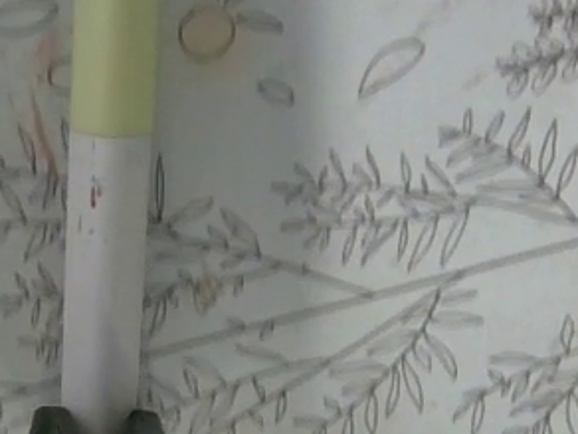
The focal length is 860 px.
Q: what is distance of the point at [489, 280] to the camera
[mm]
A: 155 mm
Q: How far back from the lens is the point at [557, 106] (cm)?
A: 15.1 cm
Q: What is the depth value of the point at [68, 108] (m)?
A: 0.136 m
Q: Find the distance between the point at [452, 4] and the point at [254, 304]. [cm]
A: 5.6 cm
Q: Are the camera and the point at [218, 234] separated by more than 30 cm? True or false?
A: false
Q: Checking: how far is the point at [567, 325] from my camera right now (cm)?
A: 16.0 cm
